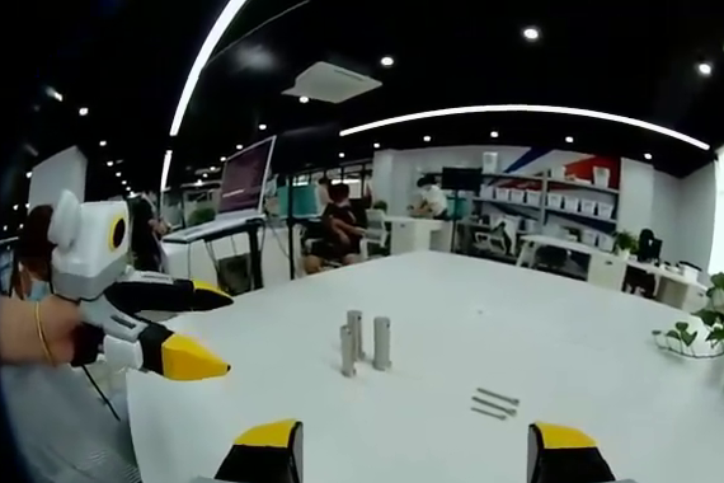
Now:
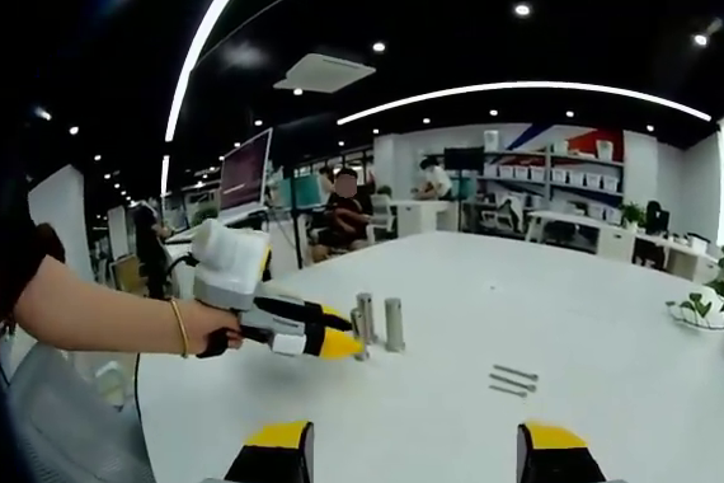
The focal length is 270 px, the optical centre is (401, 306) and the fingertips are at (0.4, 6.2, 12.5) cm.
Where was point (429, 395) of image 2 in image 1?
[414, 414]
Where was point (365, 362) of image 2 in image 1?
[352, 379]
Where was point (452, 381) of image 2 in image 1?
[436, 402]
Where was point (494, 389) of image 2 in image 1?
[476, 411]
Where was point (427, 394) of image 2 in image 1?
[411, 413]
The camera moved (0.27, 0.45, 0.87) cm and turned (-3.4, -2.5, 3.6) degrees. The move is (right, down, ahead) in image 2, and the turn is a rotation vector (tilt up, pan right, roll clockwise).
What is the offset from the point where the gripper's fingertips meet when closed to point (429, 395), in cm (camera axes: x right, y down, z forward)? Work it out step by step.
In image 1: (414, 414)
Lens distortion: small
Without the rotation = (414, 414) rotated by (3.4, 2.5, -3.6) degrees = (432, 395)
Disparity in x = 432 - 429 = 3 px, too small to triangulate
Depth by eye ~ 25.2 cm
Right of the camera ~ 2.8 cm
Down from the camera ~ 8.7 cm
Offset = (right, down, depth) - fingertips = (2.8, 8.7, 25.2) - (0.4, 6.2, 12.5) = (2.4, 2.5, 12.7) cm
If I closed now, would that point be between the fingertips? no
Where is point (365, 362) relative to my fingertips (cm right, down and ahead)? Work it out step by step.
In image 1: (352, 379)
Lens distortion: small
Without the rotation = (352, 379) rotated by (3.4, 2.5, -3.6) degrees = (369, 364)
Disparity in x = 369 - 365 = 4 px, too small to triangulate
Depth by eye ~ 30.6 cm
Right of the camera ~ -4.2 cm
Down from the camera ~ 6.5 cm
Offset = (right, down, depth) - fingertips = (-4.2, 6.5, 30.6) - (0.4, 6.2, 12.5) = (-4.6, 0.3, 18.1) cm
If I closed now, would that point be between the fingertips? no
